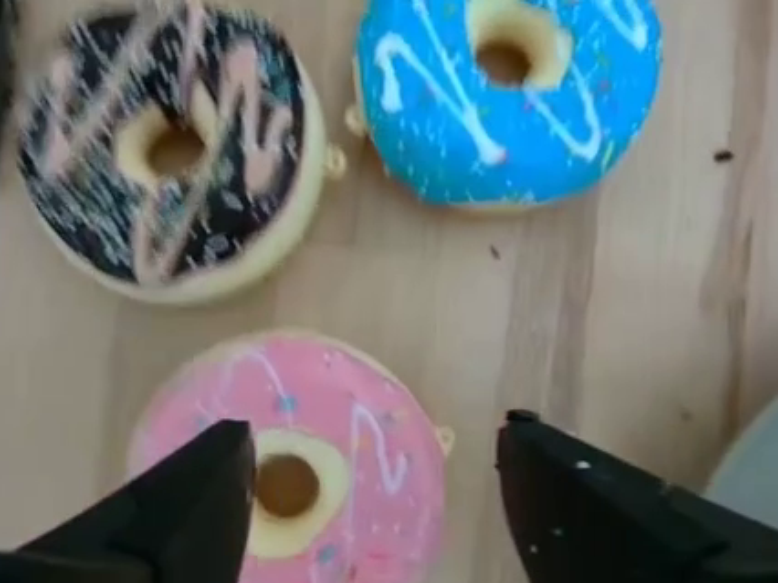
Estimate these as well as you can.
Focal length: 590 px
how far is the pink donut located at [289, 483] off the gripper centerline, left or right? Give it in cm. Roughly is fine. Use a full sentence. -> To line the gripper up with the pink donut located at [289, 483], it needs to move 2 cm to the left.
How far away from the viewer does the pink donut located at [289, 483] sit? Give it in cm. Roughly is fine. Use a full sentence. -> The pink donut located at [289, 483] appears at a camera distance of 15 cm.
